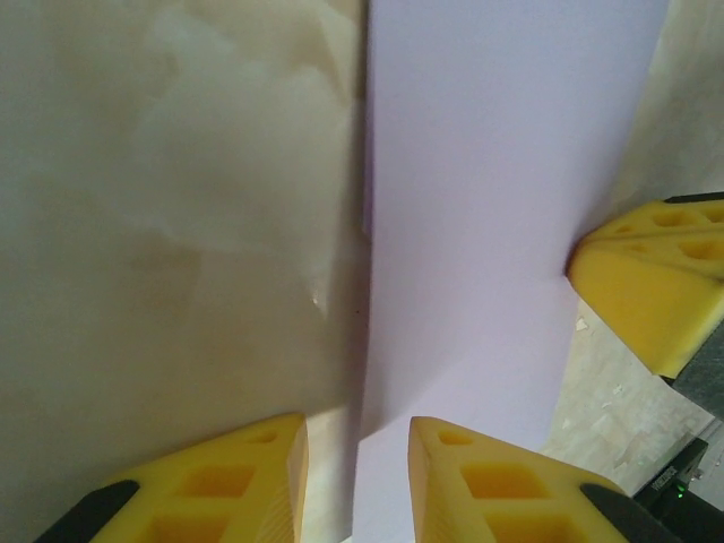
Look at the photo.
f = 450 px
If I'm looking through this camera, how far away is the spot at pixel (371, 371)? 4.0 in
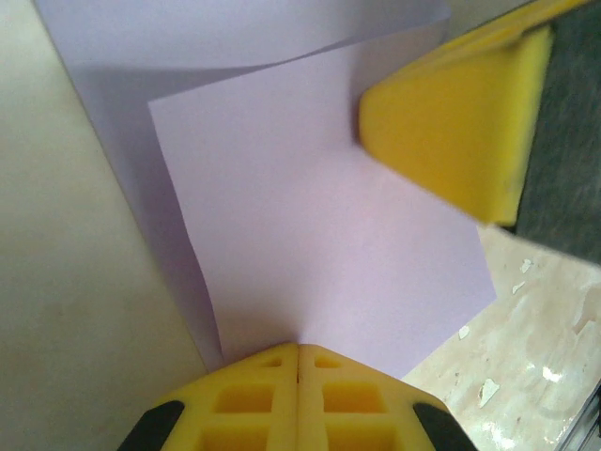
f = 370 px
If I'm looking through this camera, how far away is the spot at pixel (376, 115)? 3.3 in
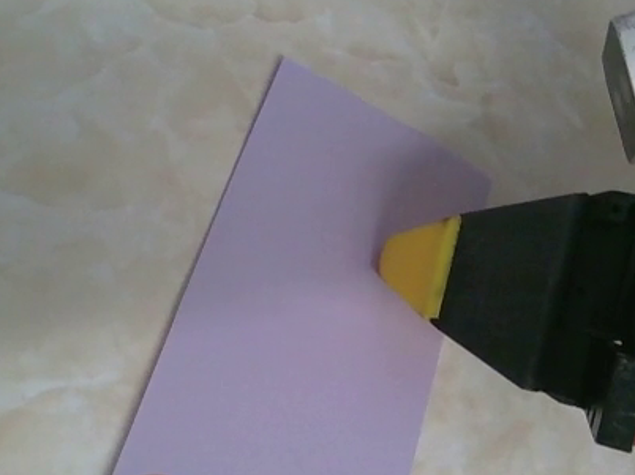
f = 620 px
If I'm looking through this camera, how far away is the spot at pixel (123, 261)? 7.5 in
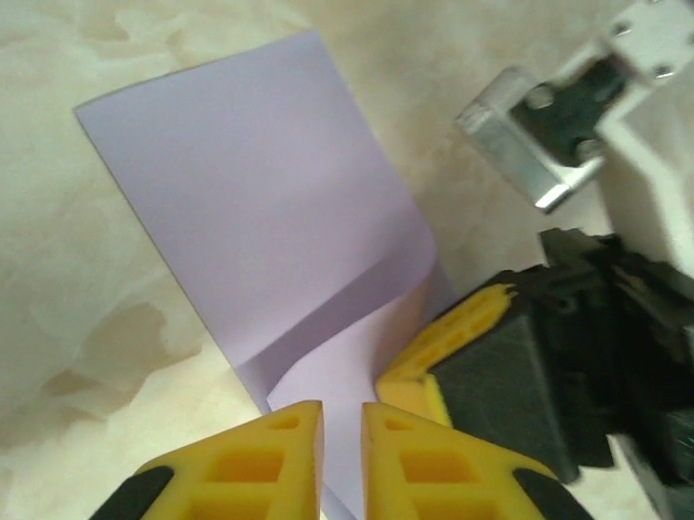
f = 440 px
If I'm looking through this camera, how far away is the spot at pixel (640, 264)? 5.0 in
